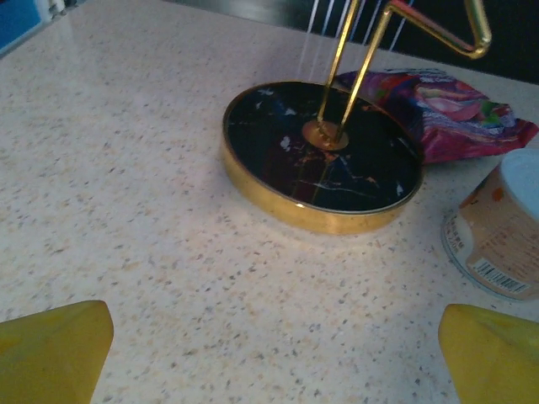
Looking down the gripper's axis, how far ahead of the tips is the small lidded tub located at column 501, row 227?

Along the gripper's pointing direction, the small lidded tub located at column 501, row 227 lies ahead of the fingertips by 9.0cm.

Exercise: find the lateral displacement from the fingertips to the small lidded tub located at column 501, row 227.

Relative to the jaws, the side-to-side position of the small lidded tub located at column 501, row 227 is 12.7cm to the right.

